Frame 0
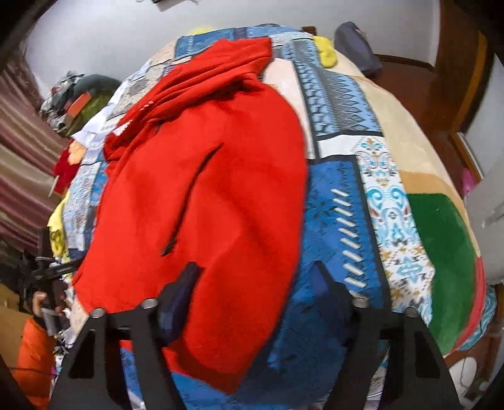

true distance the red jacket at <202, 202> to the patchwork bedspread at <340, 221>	11.1 cm
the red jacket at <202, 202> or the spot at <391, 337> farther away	the red jacket at <202, 202>
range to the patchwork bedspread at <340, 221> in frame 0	14.6 cm
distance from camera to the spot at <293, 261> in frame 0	13.1 cm
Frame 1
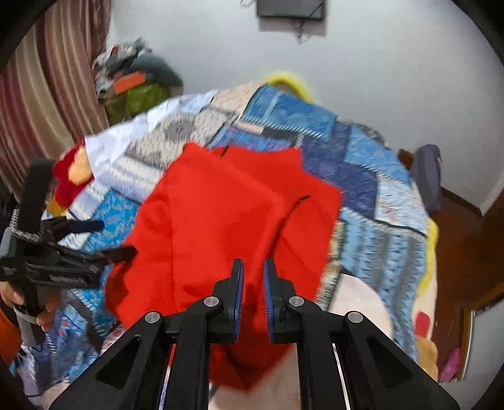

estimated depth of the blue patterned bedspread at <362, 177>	34.7 cm
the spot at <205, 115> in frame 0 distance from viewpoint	25.1 cm
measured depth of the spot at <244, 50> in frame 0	27.7 cm
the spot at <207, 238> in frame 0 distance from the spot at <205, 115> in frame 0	20.4 cm
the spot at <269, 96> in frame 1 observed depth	51.5 cm
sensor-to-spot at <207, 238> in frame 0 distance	12.8 cm
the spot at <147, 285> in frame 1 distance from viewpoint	16.3 cm
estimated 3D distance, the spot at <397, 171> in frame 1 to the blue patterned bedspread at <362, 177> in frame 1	13.3 cm
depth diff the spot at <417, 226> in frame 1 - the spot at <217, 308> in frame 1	18.3 cm
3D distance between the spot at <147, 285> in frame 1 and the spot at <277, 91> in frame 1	62.1 cm
